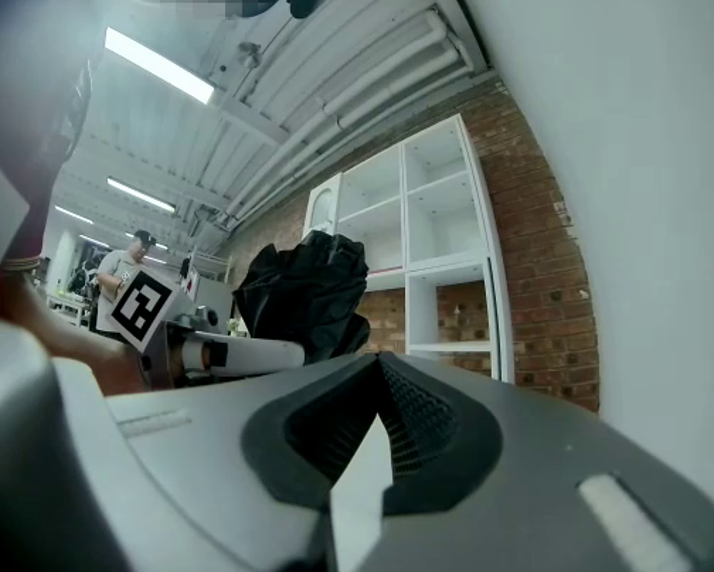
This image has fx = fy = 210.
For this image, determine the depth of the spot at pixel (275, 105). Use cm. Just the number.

156.9

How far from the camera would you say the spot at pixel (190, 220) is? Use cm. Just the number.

405.0

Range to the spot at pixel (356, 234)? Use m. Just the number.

1.163

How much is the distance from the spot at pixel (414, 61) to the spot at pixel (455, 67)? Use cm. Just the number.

27.2

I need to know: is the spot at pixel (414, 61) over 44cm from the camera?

yes

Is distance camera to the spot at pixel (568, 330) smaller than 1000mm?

yes

